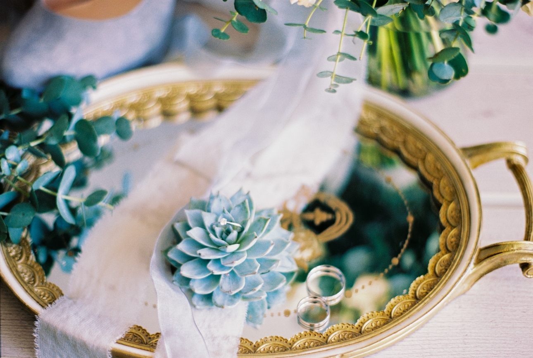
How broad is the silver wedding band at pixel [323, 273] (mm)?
Approximately 21 millimetres.
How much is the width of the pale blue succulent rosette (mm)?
Approximately 71 millimetres.
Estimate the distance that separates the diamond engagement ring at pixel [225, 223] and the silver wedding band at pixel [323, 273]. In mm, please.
Approximately 81 millimetres.
